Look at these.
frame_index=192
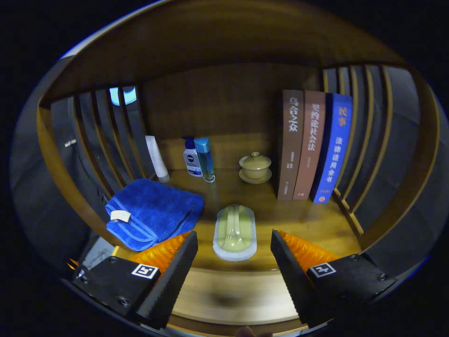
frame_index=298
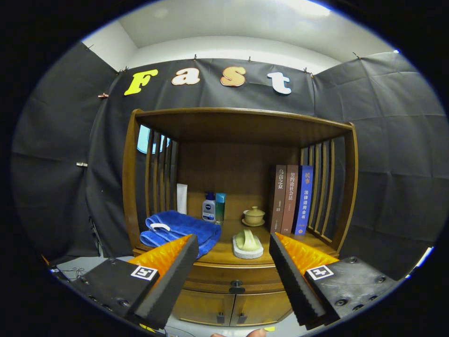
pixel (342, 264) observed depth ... 5.2 cm
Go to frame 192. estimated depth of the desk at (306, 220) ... 26.0 cm
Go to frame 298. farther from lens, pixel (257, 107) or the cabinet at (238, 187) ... pixel (257, 107)
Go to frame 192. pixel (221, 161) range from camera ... 47.7 cm
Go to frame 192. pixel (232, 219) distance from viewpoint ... 22.9 cm
